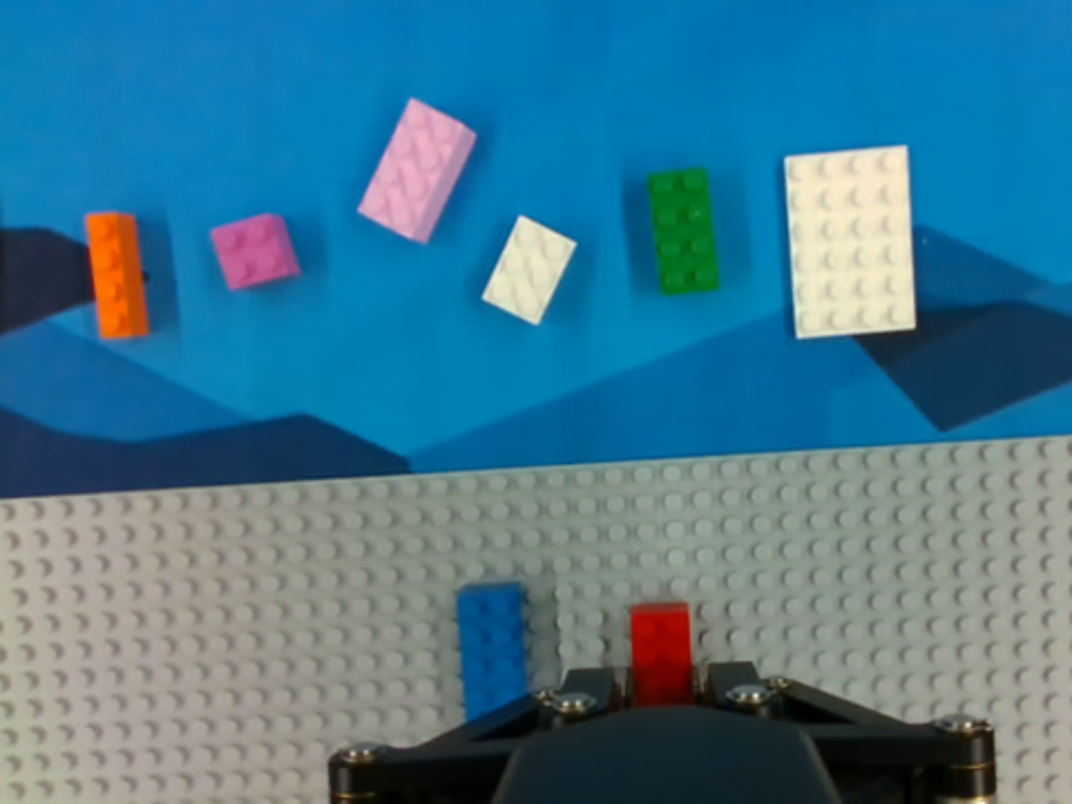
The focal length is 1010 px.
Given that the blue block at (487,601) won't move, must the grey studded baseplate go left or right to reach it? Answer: Left
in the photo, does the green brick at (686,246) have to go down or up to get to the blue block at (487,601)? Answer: Down
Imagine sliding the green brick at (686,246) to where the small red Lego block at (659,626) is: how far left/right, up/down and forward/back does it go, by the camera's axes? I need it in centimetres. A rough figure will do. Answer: Left 1 centimeter, down 10 centimeters, forward 0 centimeters
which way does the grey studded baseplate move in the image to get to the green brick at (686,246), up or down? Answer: Up
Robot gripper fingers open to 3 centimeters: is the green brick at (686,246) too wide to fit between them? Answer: No
